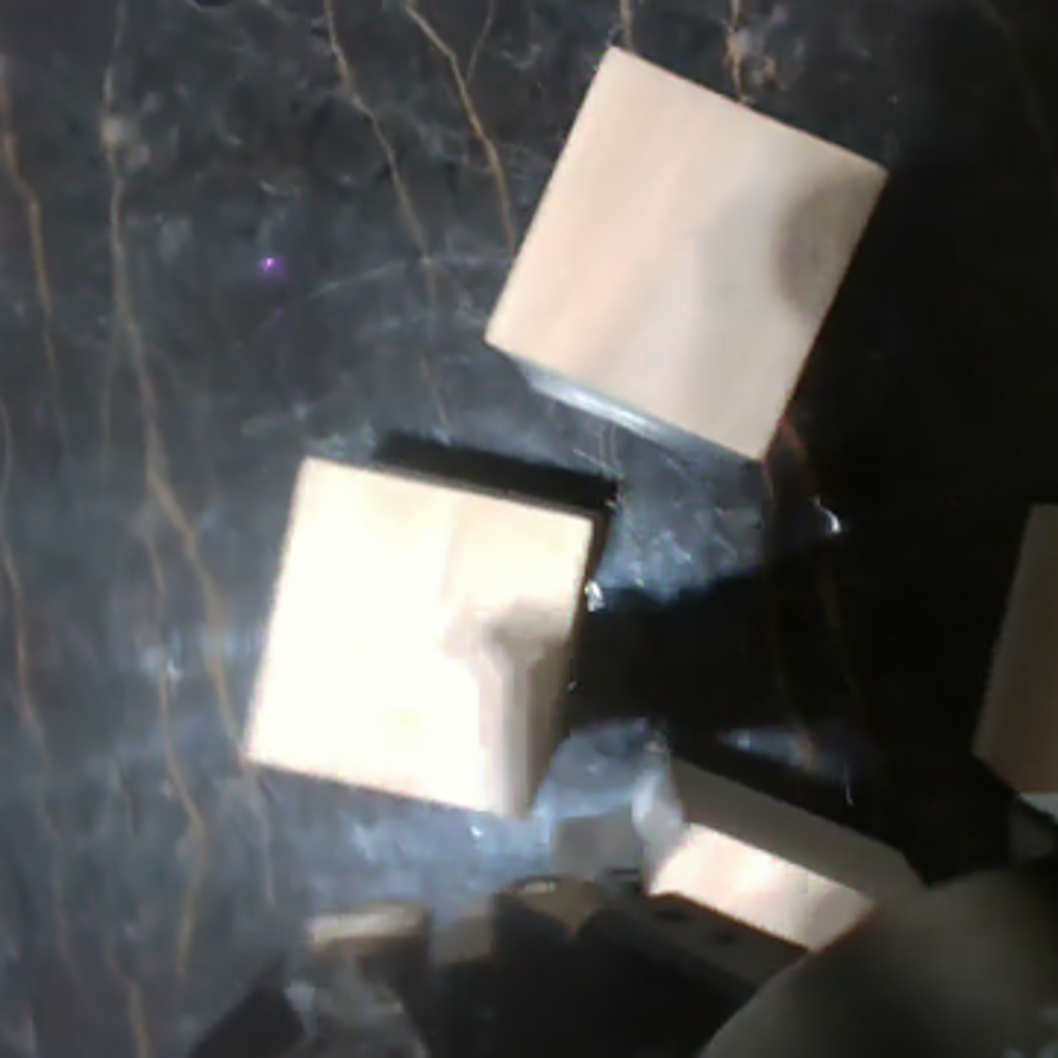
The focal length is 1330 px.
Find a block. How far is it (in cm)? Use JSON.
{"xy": [700, 218], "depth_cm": 25.4}
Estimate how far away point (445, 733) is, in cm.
25.8
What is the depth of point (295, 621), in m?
0.257
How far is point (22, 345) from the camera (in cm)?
31.6
